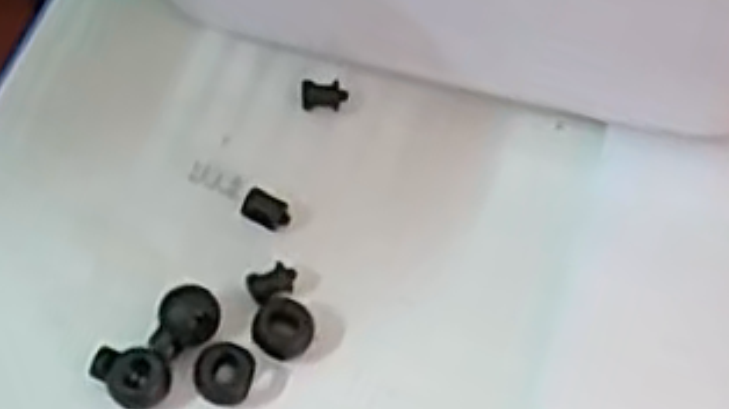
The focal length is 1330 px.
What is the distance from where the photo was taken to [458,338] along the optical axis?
0.393 meters

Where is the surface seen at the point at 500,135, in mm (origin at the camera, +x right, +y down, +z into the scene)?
(43, -22, 423)

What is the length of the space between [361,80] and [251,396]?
0.110m

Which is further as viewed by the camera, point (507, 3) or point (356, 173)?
point (356, 173)

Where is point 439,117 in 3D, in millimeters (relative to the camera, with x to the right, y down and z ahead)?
(24, -28, 426)

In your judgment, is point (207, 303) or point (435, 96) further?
point (435, 96)

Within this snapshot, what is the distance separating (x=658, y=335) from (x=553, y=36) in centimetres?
9.2

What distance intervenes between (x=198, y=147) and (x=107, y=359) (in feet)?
0.250

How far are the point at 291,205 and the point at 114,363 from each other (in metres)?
0.073

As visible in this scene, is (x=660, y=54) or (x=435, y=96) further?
(x=435, y=96)

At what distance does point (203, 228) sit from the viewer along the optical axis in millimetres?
405

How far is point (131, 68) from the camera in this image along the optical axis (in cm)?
43.0

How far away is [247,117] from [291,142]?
17mm

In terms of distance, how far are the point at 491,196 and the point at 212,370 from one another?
0.334 ft

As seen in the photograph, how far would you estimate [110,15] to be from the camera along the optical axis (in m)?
0.436

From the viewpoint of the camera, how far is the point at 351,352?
1.287ft

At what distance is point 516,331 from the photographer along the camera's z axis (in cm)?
39.1

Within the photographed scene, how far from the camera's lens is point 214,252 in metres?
0.402

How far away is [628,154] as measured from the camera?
0.416 metres

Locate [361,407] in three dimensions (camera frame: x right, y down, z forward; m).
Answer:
(-0.001, 0.059, 0.385)

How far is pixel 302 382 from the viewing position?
38.8 centimetres
